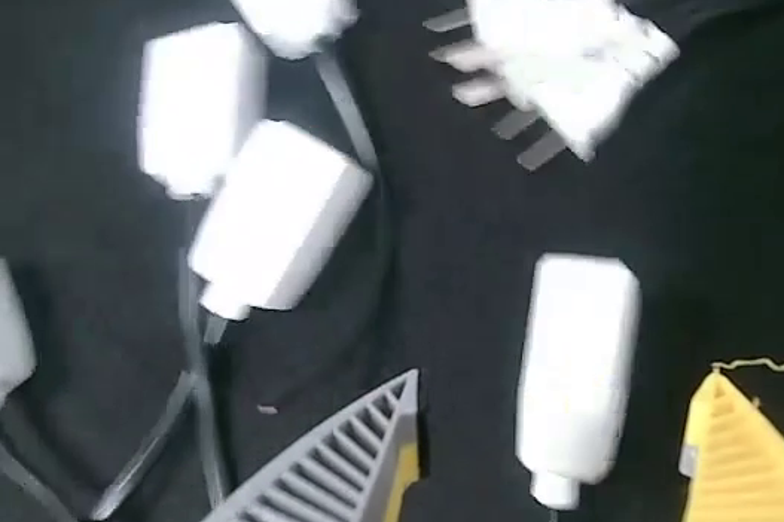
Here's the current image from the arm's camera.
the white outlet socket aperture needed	2.8 centimeters
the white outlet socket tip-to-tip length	6.4 centimeters
